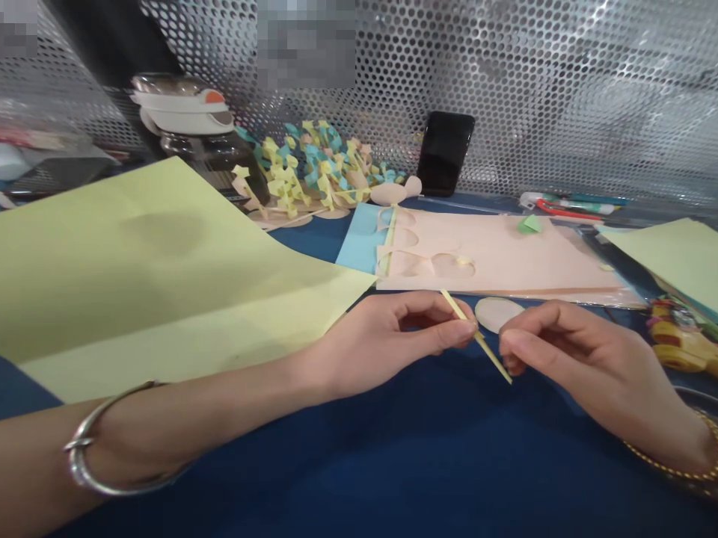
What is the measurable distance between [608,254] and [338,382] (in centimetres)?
43.2

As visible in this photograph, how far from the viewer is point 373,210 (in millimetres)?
369

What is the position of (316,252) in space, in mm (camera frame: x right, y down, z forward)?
(-49, -27, 303)

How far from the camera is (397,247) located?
30.3cm

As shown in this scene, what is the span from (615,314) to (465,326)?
22.3 centimetres

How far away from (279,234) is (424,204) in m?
0.249

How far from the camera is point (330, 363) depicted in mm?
135

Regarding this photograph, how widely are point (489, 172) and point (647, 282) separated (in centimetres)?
34.2

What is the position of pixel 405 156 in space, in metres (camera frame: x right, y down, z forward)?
(0.086, -0.275, 0.424)

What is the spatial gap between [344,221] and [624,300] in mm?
388

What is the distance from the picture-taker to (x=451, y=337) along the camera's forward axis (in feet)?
0.463

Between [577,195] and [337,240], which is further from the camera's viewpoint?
[577,195]

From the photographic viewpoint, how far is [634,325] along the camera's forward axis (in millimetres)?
198

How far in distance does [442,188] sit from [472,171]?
68 mm

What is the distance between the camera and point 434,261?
0.281 meters

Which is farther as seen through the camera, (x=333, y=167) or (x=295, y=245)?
(x=333, y=167)

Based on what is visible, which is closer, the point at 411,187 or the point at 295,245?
the point at 295,245

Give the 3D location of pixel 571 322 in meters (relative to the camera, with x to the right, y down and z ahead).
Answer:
(0.131, 0.044, 0.123)

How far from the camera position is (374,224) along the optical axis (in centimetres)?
34.5

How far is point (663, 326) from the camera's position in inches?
6.99

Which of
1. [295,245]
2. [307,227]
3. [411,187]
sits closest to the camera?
[295,245]

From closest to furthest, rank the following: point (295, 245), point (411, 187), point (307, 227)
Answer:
point (295, 245), point (307, 227), point (411, 187)

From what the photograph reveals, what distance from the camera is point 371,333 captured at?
144 mm
